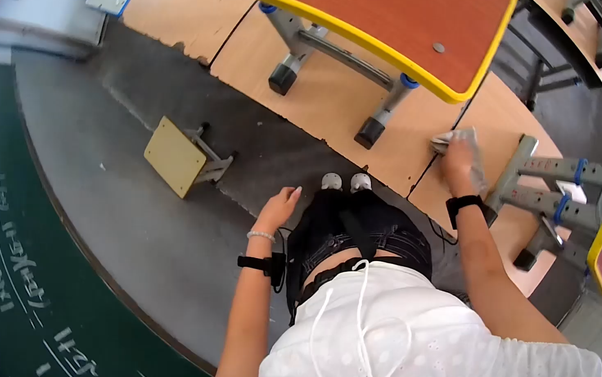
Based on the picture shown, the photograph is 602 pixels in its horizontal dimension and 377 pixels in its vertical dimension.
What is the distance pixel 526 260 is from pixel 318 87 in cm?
79.9

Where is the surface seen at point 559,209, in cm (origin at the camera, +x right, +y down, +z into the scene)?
(47.5, 3.8, 27.7)

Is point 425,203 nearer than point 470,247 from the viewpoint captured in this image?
No

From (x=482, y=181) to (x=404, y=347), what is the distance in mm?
546

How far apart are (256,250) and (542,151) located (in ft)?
2.631

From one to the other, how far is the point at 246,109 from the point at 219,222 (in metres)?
0.630

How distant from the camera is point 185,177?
3.439 feet

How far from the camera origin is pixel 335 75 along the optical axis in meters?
0.587

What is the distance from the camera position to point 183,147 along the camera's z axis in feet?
3.396

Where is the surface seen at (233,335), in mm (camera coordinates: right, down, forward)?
(-114, 235, 348)

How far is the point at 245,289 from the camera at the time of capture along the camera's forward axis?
0.411m

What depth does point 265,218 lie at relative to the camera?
1.644 ft

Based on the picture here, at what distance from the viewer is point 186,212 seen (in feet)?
3.346

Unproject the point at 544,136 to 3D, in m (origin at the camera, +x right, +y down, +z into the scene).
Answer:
(0.706, -0.157, 0.465)

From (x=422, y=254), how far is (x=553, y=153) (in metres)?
0.571

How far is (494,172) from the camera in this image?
1.731ft

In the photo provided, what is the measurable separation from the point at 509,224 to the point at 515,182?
0.717ft

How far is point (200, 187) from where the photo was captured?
1259mm

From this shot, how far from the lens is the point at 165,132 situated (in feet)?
3.386
